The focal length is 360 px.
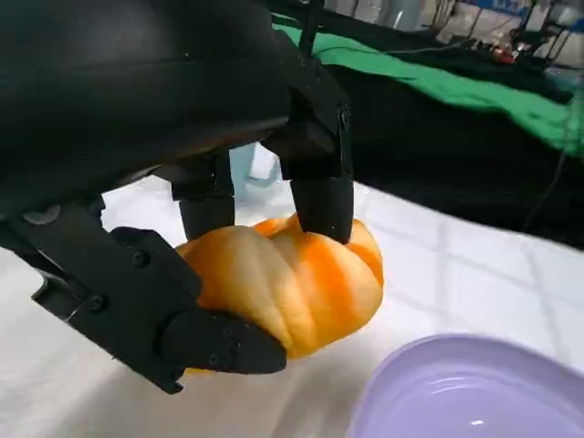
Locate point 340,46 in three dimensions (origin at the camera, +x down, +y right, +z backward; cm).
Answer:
(-31.3, 7.9, -64.4)

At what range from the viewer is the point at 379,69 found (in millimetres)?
570

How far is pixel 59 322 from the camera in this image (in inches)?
7.61

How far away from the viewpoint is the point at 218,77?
0.070m

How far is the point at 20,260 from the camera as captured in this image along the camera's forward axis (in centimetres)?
22.2

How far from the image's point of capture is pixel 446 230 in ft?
1.250

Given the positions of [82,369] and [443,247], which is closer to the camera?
[82,369]

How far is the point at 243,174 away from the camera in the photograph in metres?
0.324

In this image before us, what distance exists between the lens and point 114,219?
27.9 centimetres

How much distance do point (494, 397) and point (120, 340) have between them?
8.03 inches

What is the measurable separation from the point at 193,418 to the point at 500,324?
0.751ft

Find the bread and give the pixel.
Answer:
(292, 278)

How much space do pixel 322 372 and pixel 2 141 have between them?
19.0 cm

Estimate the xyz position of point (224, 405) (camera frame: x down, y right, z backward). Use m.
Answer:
(0.092, -0.035, -0.176)

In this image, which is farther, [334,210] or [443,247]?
[443,247]

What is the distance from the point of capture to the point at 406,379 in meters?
0.189

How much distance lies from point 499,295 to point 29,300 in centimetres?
34.0
